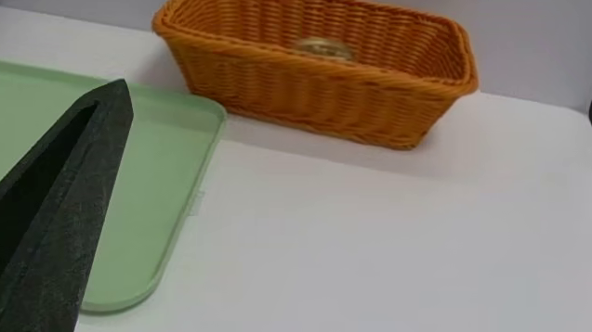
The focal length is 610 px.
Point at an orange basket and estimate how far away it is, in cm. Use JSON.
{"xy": [312, 82], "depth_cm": 52.3}
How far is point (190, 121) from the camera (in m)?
0.548
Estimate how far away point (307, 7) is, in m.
0.668
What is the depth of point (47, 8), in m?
0.722
